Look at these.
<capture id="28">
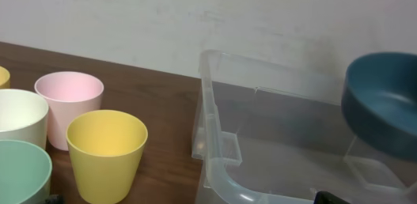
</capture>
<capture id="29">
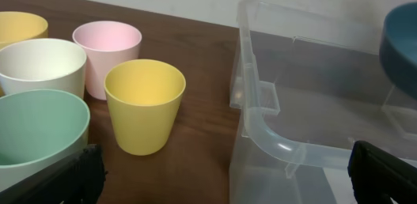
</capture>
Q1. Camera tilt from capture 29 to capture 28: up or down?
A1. up

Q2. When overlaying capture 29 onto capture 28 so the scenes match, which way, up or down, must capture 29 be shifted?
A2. down

